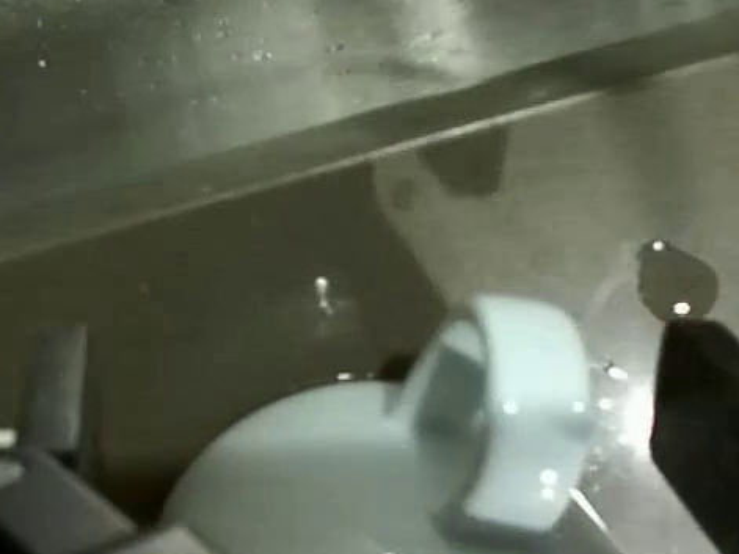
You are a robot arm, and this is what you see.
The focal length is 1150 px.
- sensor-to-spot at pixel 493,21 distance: 0.361 metres
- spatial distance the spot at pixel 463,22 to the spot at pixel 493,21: 0.009 metres
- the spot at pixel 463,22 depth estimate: 0.360 metres
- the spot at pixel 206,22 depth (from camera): 0.351 metres
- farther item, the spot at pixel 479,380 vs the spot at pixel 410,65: the spot at pixel 410,65
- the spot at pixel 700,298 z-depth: 0.211 metres
